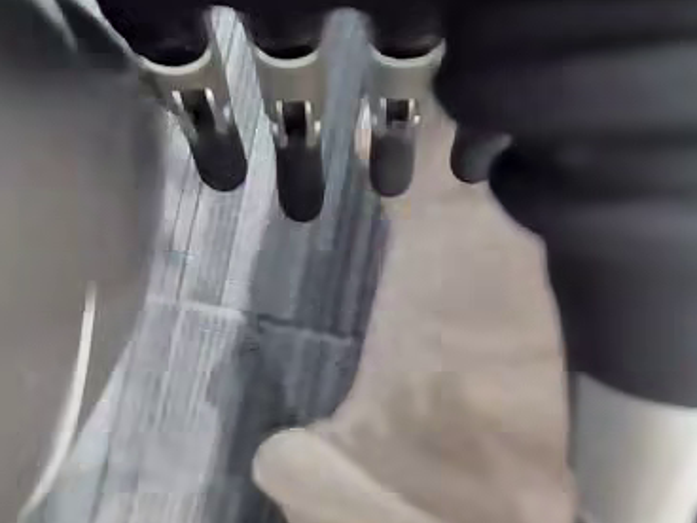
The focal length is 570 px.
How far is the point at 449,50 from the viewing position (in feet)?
0.215

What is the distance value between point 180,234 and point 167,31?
44.8 cm

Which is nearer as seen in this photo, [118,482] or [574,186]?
[574,186]

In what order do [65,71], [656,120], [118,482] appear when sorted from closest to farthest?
[656,120], [65,71], [118,482]

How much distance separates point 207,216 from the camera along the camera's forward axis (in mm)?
546

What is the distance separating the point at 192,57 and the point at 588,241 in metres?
0.094

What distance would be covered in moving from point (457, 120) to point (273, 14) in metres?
0.039

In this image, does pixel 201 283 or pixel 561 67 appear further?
pixel 201 283

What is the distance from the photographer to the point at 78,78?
0.123 meters

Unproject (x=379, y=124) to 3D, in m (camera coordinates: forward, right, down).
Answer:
(0.149, 0.008, -0.035)

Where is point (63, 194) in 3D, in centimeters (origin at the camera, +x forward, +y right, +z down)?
(12.1, -6.0, -1.4)

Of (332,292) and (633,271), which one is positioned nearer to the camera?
(633,271)

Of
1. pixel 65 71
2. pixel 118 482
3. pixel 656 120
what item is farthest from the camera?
pixel 118 482

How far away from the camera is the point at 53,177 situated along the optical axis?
4.64 inches

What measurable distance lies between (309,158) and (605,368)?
0.118 meters

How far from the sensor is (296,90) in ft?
0.473

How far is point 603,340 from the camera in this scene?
64 mm

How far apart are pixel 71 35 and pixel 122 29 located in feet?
0.069

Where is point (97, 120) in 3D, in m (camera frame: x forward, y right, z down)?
(0.129, -0.056, -0.031)

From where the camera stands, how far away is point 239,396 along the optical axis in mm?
548

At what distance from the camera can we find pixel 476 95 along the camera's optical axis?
0.063 metres

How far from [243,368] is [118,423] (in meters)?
0.123

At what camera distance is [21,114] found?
10.8 cm
